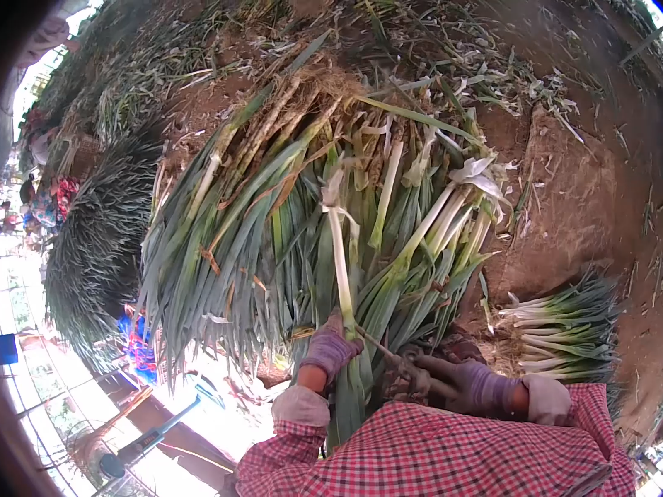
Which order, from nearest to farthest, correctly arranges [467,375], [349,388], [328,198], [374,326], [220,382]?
[467,375]
[349,388]
[374,326]
[328,198]
[220,382]

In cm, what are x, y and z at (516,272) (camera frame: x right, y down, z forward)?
(97.8, 12.1, 108.7)

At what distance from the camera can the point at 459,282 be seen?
0.689m

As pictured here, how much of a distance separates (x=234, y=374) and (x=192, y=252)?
1120 millimetres

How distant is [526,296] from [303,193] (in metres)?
1.239

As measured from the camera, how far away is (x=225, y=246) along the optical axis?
23.80 inches

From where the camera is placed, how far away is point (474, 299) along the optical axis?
1.151 m

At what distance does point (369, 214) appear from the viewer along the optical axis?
66.1 cm

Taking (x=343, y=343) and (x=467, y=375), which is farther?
(x=343, y=343)

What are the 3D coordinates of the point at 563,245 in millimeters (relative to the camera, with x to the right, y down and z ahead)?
(1374, -29, 1042)

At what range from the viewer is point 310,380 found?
33.2 centimetres

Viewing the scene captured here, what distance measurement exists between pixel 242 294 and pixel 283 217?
0.231 metres

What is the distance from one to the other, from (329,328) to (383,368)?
0.737ft

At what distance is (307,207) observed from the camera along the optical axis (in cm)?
67.7

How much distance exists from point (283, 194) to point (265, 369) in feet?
3.692

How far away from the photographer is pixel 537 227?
1076 mm

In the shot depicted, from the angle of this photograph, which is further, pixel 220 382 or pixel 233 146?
pixel 220 382

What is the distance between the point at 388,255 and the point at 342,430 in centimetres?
43.5

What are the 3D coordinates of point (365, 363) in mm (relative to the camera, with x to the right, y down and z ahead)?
(61, 213, 435)

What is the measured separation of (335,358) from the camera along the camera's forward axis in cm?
36.1

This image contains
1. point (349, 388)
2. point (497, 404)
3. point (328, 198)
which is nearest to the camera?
point (497, 404)

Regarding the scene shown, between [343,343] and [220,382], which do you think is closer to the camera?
[343,343]

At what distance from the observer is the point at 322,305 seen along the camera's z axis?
0.624 m
